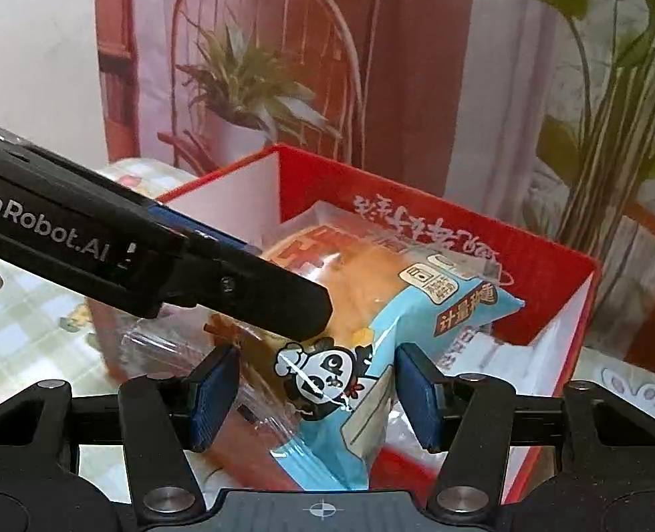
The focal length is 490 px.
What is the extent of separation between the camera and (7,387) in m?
0.36

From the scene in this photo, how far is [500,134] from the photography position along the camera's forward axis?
51.0 cm

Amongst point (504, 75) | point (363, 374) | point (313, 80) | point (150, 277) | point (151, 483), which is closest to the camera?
point (151, 483)

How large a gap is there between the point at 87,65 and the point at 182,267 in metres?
1.23

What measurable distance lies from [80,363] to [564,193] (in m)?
0.52

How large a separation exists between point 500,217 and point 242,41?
0.42m

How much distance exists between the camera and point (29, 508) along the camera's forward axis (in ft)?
0.16

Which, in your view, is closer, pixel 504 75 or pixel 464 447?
pixel 464 447

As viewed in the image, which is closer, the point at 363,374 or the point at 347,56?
the point at 363,374

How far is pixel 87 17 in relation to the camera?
1.02 metres

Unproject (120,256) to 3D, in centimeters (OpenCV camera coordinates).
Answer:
(-4.3, -0.1, 9.8)

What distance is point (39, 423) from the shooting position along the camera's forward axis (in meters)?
0.07

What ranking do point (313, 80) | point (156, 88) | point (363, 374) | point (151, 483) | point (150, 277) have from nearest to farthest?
point (151, 483)
point (150, 277)
point (363, 374)
point (313, 80)
point (156, 88)

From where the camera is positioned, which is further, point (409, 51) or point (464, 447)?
point (409, 51)

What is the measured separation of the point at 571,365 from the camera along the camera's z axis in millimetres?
256

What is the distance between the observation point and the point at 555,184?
502 millimetres

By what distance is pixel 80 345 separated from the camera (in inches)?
16.34

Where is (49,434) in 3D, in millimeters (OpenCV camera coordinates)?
(-44, 28, 68)

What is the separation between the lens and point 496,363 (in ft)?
1.12

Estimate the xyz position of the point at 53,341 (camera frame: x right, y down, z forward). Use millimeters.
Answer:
(-257, 74, 416)

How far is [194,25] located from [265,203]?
421 millimetres

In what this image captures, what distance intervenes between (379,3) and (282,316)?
0.48 meters

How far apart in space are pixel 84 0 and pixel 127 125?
0.38 metres
